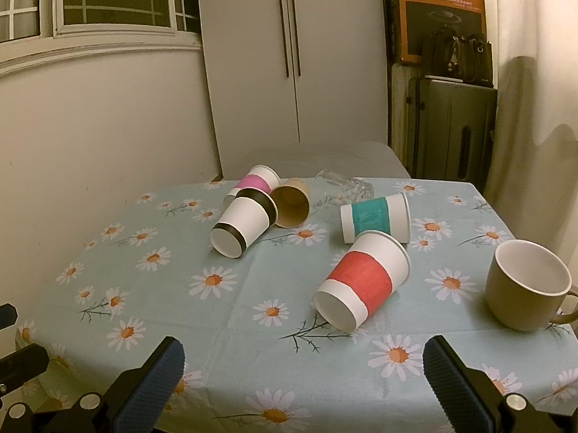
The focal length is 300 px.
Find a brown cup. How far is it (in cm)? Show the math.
Position in the image: (290, 197)
Opposite edges: (287, 180), (295, 226)
Size in the image = sqrt((295 - 287)^2 + (226 - 180)^2) = 47 px
Actual size ≈ 7.5 cm
Distance = focal length * actual size / size in the image = 300 * 7.5 / 47 = 47.9 cm
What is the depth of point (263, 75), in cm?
139.5
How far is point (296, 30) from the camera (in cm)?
122.6
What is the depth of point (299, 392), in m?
0.24
